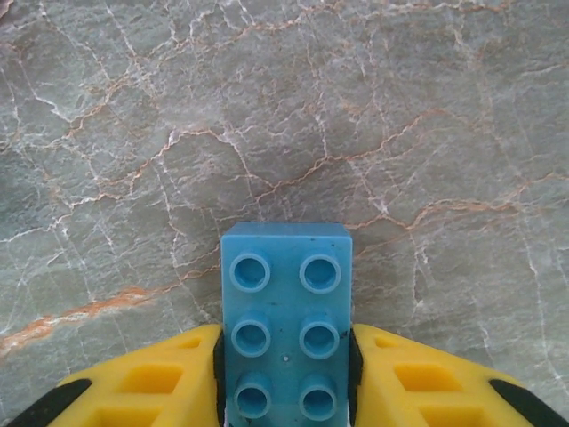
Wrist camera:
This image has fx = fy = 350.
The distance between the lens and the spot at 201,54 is 0.10 m.
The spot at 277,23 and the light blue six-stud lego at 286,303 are 0.07 m apart.
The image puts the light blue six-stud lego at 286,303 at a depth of 0.09 m.
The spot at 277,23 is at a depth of 0.09 m.
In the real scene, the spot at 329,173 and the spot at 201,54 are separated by 0.05 m, point to point.
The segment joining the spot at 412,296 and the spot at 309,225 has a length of 0.04 m.
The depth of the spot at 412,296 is 0.10 m.
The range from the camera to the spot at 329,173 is 0.10 m.
